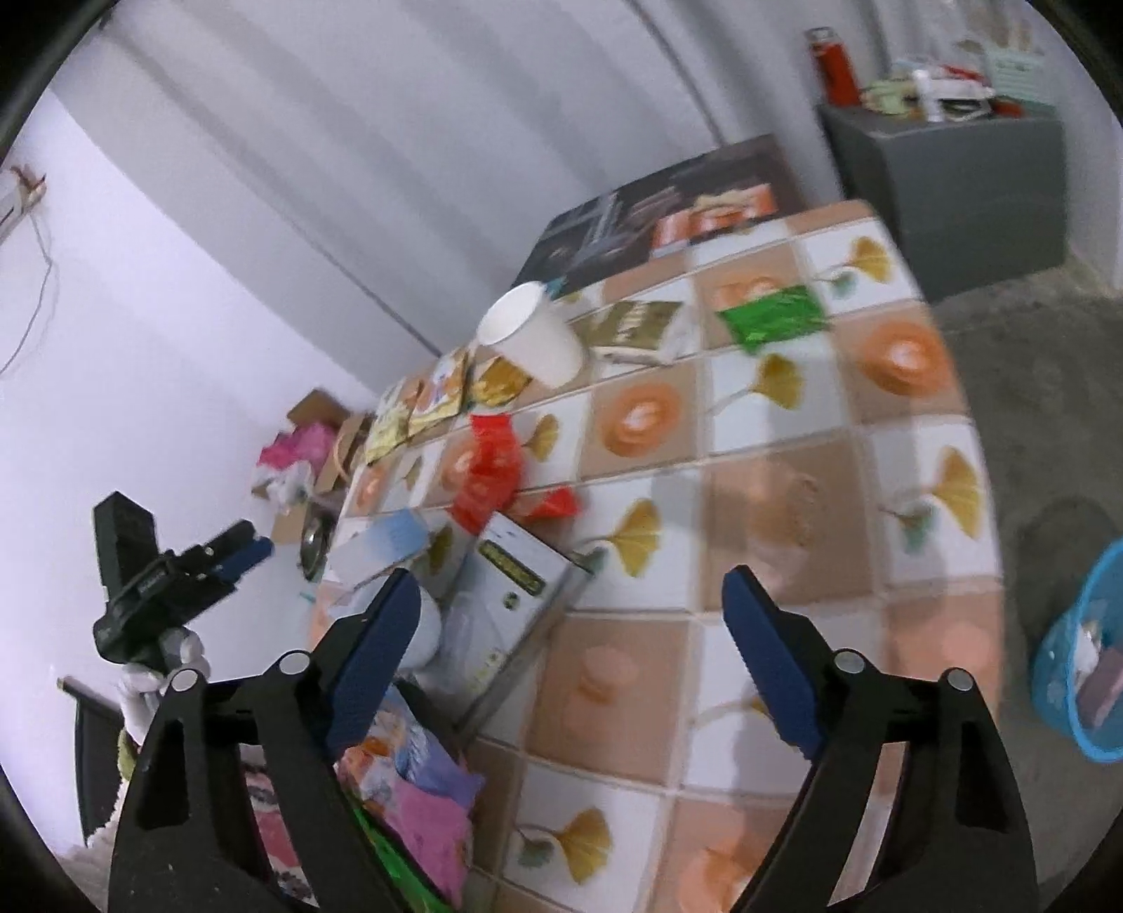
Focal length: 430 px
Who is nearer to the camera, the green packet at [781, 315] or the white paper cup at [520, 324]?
green packet

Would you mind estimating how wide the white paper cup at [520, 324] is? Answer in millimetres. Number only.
58

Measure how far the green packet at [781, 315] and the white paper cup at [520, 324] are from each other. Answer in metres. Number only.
0.202

